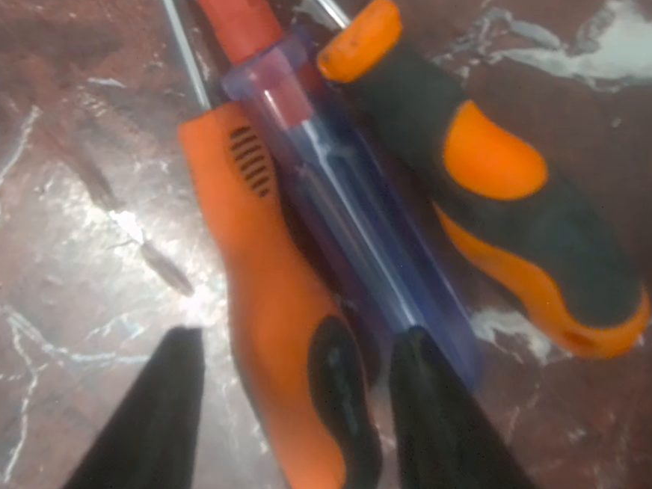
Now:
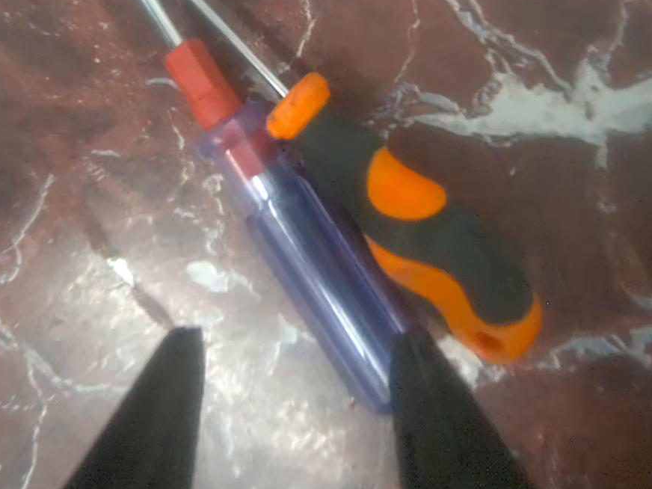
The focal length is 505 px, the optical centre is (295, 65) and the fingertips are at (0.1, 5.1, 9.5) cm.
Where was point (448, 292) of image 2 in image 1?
[537, 286]
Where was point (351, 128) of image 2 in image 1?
[428, 71]
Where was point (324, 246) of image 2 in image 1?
[384, 213]
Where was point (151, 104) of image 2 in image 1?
[166, 22]
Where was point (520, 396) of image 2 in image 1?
[596, 375]
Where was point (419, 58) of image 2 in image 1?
out of view
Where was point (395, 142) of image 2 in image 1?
[476, 83]
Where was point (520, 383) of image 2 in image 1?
[596, 360]
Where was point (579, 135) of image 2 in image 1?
out of view
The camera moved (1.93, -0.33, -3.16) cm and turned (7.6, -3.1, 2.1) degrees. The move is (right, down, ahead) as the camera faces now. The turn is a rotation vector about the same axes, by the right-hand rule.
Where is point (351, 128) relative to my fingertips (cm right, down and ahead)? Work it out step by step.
Same point in image 1: (428, 71)
Lens distortion: small
Corrected for the turn = (428, 71) rotated by (-7.6, 3.1, -2.1) degrees = (461, 134)
Disparity in x = 461 - 351 = 110 px
Pixels from centre = 461 - 295 = 166 px
Depth = (focal length * move right - pixels from centre * move ahead) / disparity = (505 * 1.93 - 166 * (-3.16)) / 110 = (974.65 - (-524.56)) / 110 = 1499.21 / 110 = 13.6 cm
Right of the camera = (x - centre x) * depth / focal length = (351 - 295) * 13.6 / 505 = 1.5 cm
Down from the camera = (y - centre y) * depth / focal length = (128 - 65) * 13.6 / 505 = 1.7 cm
Offset = (right, down, depth) - fingertips = (1.5, 1.7, 13.6) - (0.1, 5.1, 9.5) = (1.4, -3.4, 4.1) cm
Between the fingers? no
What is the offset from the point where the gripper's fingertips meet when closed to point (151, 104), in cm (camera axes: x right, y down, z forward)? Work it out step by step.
Same point in image 1: (166, 22)
Lens distortion: small
Corrected for the turn = (166, 22) rotated by (-7.6, 3.1, -2.1) degrees = (195, 93)
Disparity in x = 195 - 151 = 44 px
Pixels from centre = 195 - 295 = -100 px
Depth = (focal length * move right - pixels from centre * move ahead) / disparity = (505 * 1.93 - (-100) * (-3.16)) / 44 = (974.65 - 316) / 44 = 658.65 / 44 = 15.0 cm
Right of the camera = (x - centre x) * depth / focal length = (151 - 295) * 15.0 / 505 = -4.3 cm
Down from the camera = (y - centre y) * depth / focal length = (104 - 65) * 15.0 / 505 = 1.2 cm
Offset = (right, down, depth) - fingertips = (-4.3, 1.2, 15.0) - (0.1, 5.1, 9.5) = (-4.4, -3.9, 5.5) cm
Between the fingers? no
